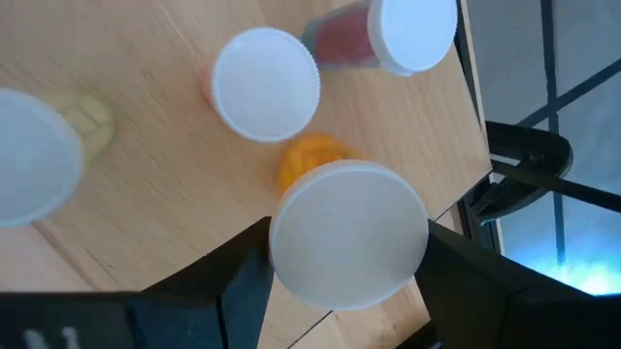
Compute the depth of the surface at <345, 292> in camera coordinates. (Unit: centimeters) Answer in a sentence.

The camera is separated from the surface at <345, 292> by 9.0 cm.

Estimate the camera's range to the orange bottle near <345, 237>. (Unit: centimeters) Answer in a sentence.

Relative to the camera, the orange bottle near <345, 237> sits at a depth of 8.7 cm.

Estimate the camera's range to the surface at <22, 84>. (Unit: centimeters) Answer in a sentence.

The estimated depth of the surface at <22, 84> from the camera is 10.2 cm.

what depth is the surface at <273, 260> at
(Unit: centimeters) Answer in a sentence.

Measured from the camera, the surface at <273, 260> is 8.5 cm away.

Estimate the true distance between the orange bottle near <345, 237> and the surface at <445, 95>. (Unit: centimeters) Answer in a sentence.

The real-world distance between the orange bottle near <345, 237> and the surface at <445, 95> is approximately 12.6 cm.

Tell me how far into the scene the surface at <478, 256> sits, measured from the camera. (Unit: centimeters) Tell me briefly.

The surface at <478, 256> sits 7.4 cm from the camera.

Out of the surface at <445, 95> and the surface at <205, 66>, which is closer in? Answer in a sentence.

Of the surface at <445, 95> and the surface at <205, 66>, the shallower in depth is the surface at <205, 66>.

